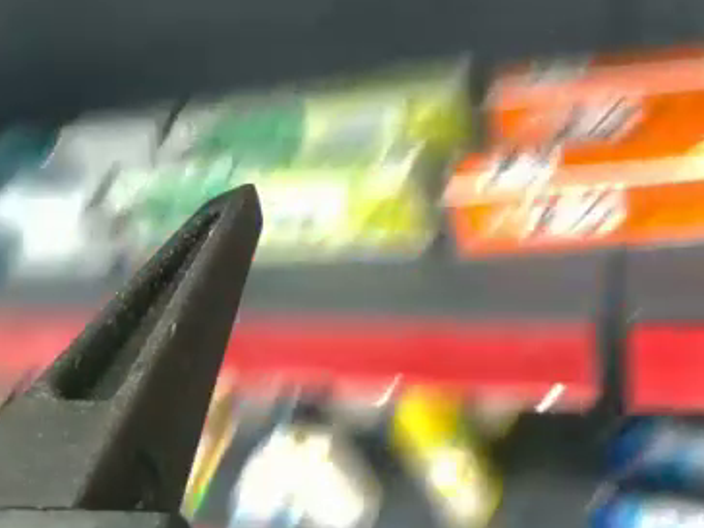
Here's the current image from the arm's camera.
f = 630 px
Q1. For the log: distance between the spot at <45, 215> and the spot at <542, 223>?
(a) 38.3 cm (b) 235.5 cm (c) 128.6 cm (d) 70.2 cm
A1. a

Q2. From where the camera stands, is the spot at <542, 223> or the spot at <155, 202> closer?
(a) the spot at <155, 202> (b) the spot at <542, 223>
A2. b

Q3. Identify the one closer to the camera: the spot at <26, 53> or the spot at <339, 109>.
(a) the spot at <339, 109> (b) the spot at <26, 53>
A3. a

Q4. Please estimate how far the spot at <26, 53> lies from the spot at <339, 109>.
(a) 42.2 cm (b) 83.0 cm
A4. a

Q5. Can you estimate how far the spot at <155, 202> is from the spot at <316, 254>?
(a) 6.7 cm (b) 13.6 cm
A5. b

Q6. please estimate depth for the spot at <316, 254>
(a) 21.1 cm (b) 39.7 cm (c) 11.2 cm (d) 6.0 cm
A6. b

Q7. Please tell me whether the spot at <45, 215> or the spot at <484, 279> is farther from the camera.
(a) the spot at <45, 215> (b) the spot at <484, 279>
A7. a

